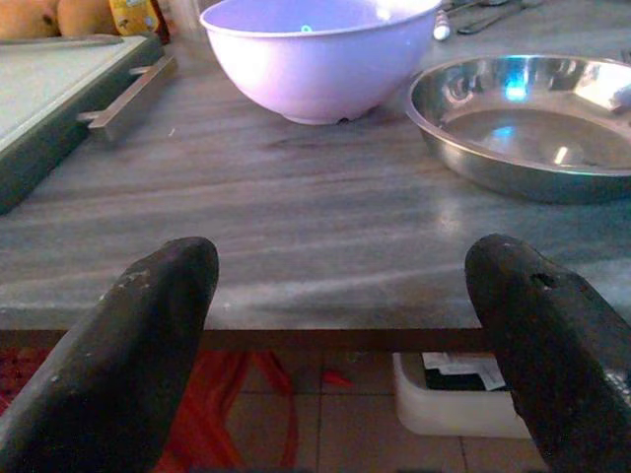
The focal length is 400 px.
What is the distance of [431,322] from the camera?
14.0cm

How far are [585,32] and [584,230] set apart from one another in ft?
0.982

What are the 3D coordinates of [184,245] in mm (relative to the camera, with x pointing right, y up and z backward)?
(-31, -2, -89)

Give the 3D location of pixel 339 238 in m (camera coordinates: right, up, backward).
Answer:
(0.008, -0.001, -0.168)

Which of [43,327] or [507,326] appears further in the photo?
[43,327]

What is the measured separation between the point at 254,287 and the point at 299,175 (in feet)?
0.253

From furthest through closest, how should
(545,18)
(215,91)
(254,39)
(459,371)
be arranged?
1. (459,371)
2. (545,18)
3. (215,91)
4. (254,39)

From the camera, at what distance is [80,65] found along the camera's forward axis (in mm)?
321

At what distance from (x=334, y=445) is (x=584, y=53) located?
28.40 inches

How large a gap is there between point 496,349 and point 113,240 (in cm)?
16.1

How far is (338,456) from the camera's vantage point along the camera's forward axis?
73.9cm

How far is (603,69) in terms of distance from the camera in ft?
0.721

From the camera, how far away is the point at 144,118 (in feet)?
0.910

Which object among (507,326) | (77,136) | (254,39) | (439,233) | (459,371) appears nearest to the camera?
(507,326)

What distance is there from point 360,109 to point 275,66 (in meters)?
0.059

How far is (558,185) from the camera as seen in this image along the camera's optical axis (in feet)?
0.503

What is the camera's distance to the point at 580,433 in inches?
2.44

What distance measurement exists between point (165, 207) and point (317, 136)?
0.321 ft

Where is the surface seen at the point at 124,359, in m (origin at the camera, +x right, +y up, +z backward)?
(-0.029, -0.018, -0.059)

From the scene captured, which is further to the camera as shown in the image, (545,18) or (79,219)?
(545,18)

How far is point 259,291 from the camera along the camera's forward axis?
0.491ft

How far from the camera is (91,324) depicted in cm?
6.2

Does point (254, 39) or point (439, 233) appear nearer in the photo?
point (439, 233)
